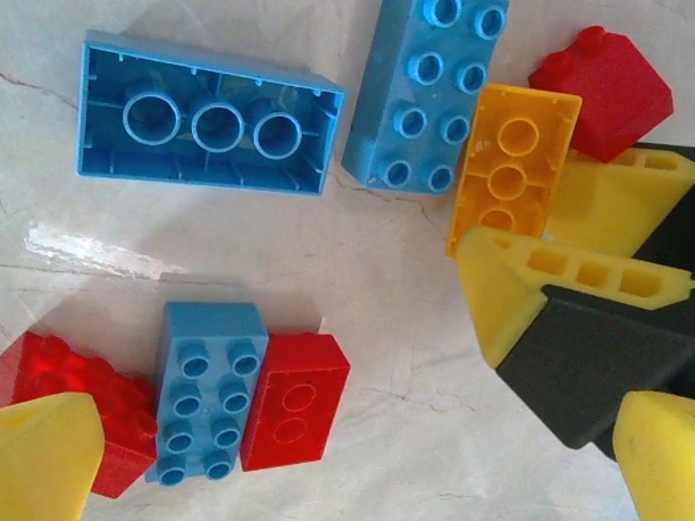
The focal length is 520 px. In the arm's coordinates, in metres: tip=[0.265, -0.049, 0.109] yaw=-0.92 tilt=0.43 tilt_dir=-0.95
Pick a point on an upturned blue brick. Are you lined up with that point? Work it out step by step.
Upturned blue brick: pixel (209, 130)
Where the gripper would land: (234, 215)
Error right in the image ≈ -0.006 m
Error up in the image ≈ 0.035 m
Image right, in the arm's axes = (cos(yaw), sin(yaw)) = (cos(-0.92), sin(-0.92)) = (0.606, -0.796)
Image up, in the arm's axes = (-sin(yaw), cos(yaw)) = (0.796, 0.606)
Move = error right × image right + error up × image up = -0.006 × (0.606, -0.796) + 0.035 × (0.796, 0.606) = (0.024, 0.026) m
Target = tip + move = (0.265, -0.049) + (0.024, 0.026) = (0.289, -0.023) m
Length of the move = √(0.024² + 0.026²) = 0.035 m
Lined up (within 0.02 m)? 0.035 ≥ 0.02, so no
